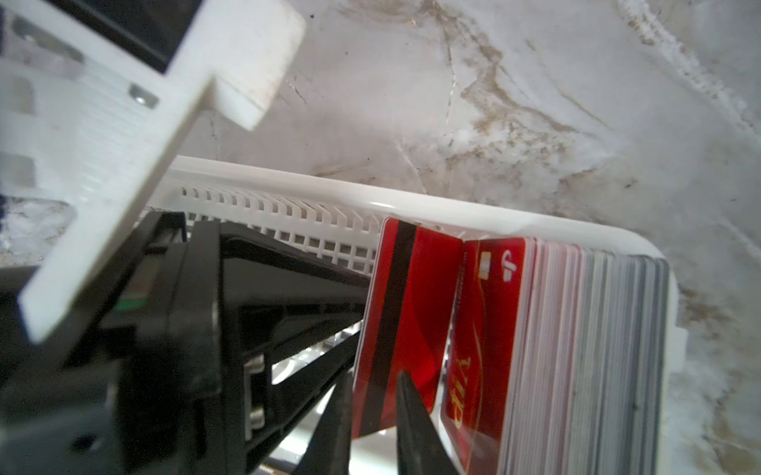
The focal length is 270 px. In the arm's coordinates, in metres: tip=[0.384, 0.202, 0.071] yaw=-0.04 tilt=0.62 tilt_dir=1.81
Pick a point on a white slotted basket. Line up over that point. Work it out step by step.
White slotted basket: pixel (323, 215)
Spot straight below the gripper: (376, 388)
Gap right in the image ≈ -0.041 m
Gap up in the image ≈ 0.069 m
Image right, in the arm's axes = (cos(yaw), sin(yaw)) = (cos(-0.04), sin(-0.04)) = (0.999, -0.040)
Image up, in the arm's axes = (-sin(yaw), cos(yaw)) = (0.040, 0.999)
Move = gap right * image right + gap up * image up = -0.041 * (0.999, -0.040) + 0.069 * (0.040, 0.999) = (-0.038, 0.071) m
Target = tip + move = (0.384, 0.202) + (-0.038, 0.071) = (0.346, 0.273) m
Length of the move = sqrt((-0.038)^2 + 0.071^2) = 0.081 m
Lined up before the move (within 0.02 m)? 0.081 >= 0.02, so no
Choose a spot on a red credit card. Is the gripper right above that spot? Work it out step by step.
Red credit card: pixel (408, 314)
Spot straight below the gripper: (376, 388)
Gap right in the image ≈ 0.011 m
Gap up in the image ≈ 0.023 m
Image right, in the arm's axes = (cos(yaw), sin(yaw)) = (cos(-0.04), sin(-0.04)) = (0.999, -0.040)
Image up, in the arm's axes = (-sin(yaw), cos(yaw)) = (0.040, 0.999)
Move = gap right * image right + gap up * image up = 0.011 * (0.999, -0.040) + 0.023 * (0.040, 0.999) = (0.012, 0.023) m
Target = tip + move = (0.384, 0.202) + (0.012, 0.023) = (0.396, 0.225) m
Length of the move = sqrt(0.012^2 + 0.023^2) = 0.026 m
Lined up (within 0.02 m)? 0.026 >= 0.02, so no
